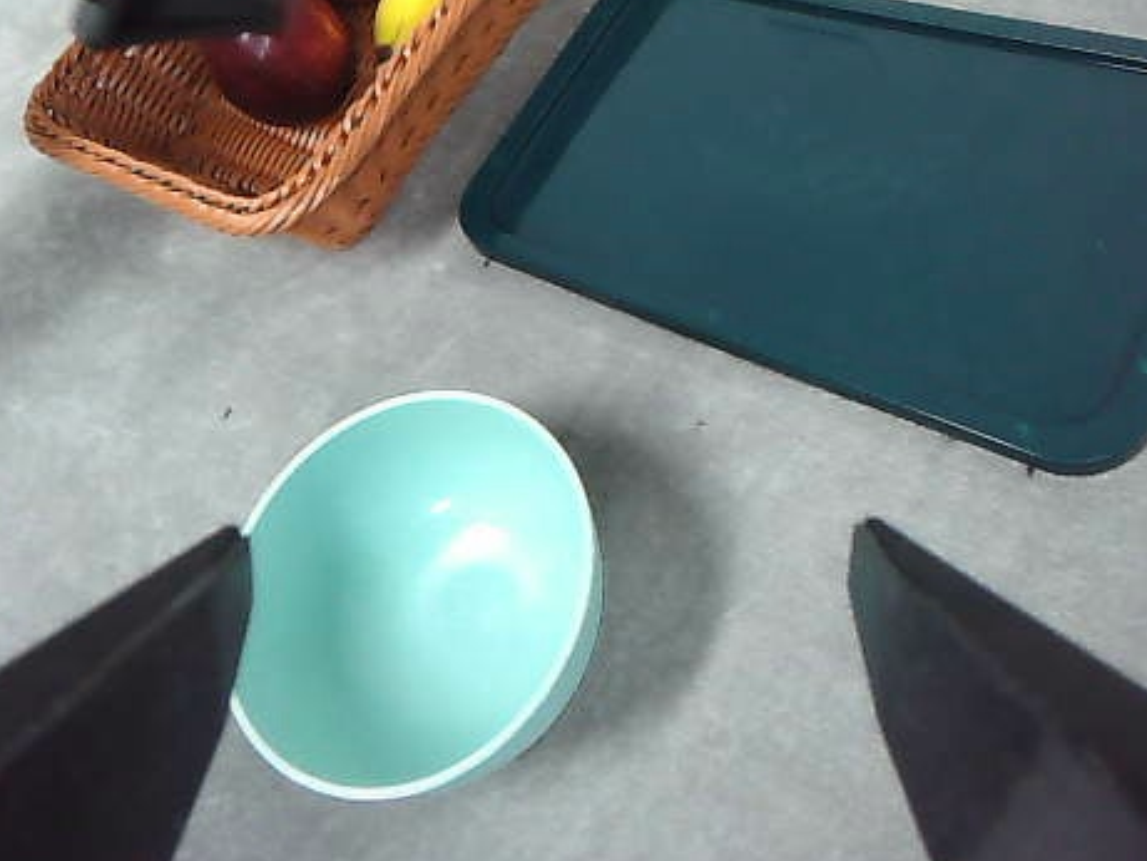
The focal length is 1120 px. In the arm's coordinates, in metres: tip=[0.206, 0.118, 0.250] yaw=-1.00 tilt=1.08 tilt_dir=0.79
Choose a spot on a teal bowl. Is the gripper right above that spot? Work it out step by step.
Teal bowl: at (426, 561)
Going straight down, the gripper lands: below the picture
Error right in the picture ≈ -0.128 m
Error up in the picture ≈ 0.110 m
Picture right, in the arm's axes = (cos(yaw), sin(yaw)) = (cos(-1.00), sin(-1.00)) = (0.540, -0.841)
Picture up, in the arm's axes = (-sin(yaw), cos(yaw)) = (0.841, 0.540)
Move = error right · picture right + error up · picture up = -0.128 · (0.540, -0.841) + 0.110 · (0.841, 0.540) = (0.023, 0.167) m
New position = tip + move = (0.206, 0.118) + (0.023, 0.167) = (0.229, 0.285) m
Length of the move = √(0.023² + 0.167²) = 0.169 m
Lined up (within 0.02 m)? 0.169 ≥ 0.02, so no
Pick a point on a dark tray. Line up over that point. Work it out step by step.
Dark tray: at (964, 220)
Going straight down, the gripper lands: below the picture
Error right in the picture ≈ 0.067 m
Error up in the picture ≈ 0.205 m
Picture right, in the arm's axes = (cos(yaw), sin(yaw)) = (cos(-1.00), sin(-1.00)) = (0.540, -0.841)
Picture up, in the arm's axes = (-sin(yaw), cos(yaw)) = (0.841, 0.540)
Move = error right · picture right + error up · picture up = 0.067 · (0.540, -0.841) + 0.205 · (0.841, 0.540) = (0.209, 0.054) m
New position = tip + move = (0.206, 0.118) + (0.209, 0.054) = (0.415, 0.172) m
Length of the move = √(0.209² + 0.054²) = 0.216 m
Already lined up (within 0.02 m)? 0.216 ≥ 0.02, so no
